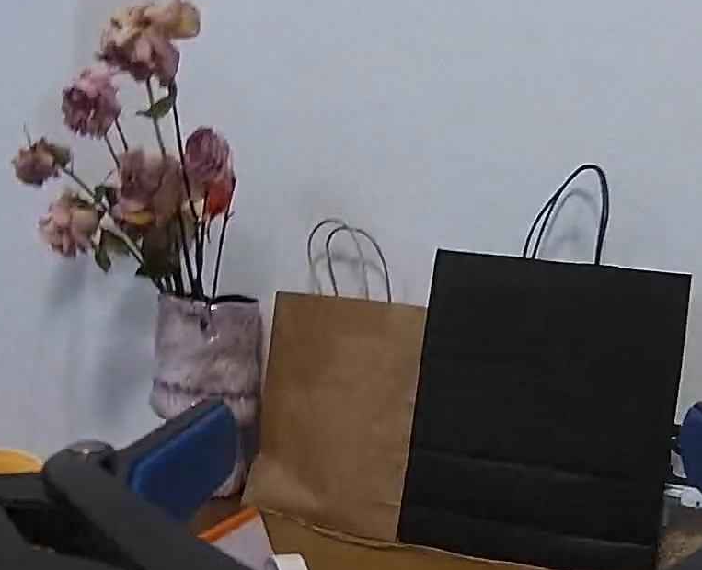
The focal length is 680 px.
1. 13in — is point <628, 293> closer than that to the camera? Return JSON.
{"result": false}
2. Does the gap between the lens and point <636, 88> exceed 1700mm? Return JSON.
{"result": false}
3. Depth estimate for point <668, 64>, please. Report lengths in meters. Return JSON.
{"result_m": 0.671}
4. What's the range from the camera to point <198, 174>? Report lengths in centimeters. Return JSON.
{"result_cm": 69.4}
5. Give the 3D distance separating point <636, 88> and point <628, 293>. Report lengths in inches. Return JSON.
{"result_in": 9.9}
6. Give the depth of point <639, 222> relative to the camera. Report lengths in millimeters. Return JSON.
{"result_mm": 689}
